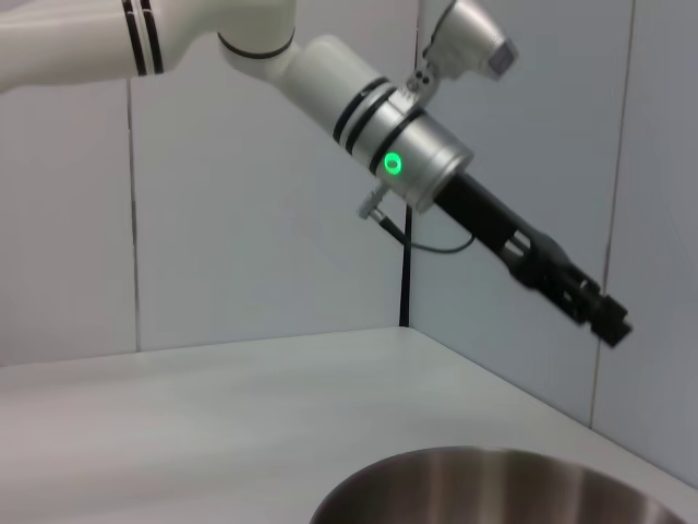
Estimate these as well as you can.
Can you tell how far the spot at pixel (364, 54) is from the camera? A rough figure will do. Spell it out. Ninety-two centimetres.
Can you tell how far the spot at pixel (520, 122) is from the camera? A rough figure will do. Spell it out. Seventy-seven centimetres.
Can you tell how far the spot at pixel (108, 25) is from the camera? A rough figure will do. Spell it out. Forty-one centimetres.
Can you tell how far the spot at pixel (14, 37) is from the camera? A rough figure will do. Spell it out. Forty centimetres.
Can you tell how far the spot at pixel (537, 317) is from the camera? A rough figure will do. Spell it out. Seventy-seven centimetres.
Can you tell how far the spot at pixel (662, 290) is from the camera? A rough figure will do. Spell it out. Sixty-one centimetres.
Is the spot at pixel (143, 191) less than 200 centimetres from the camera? Yes.
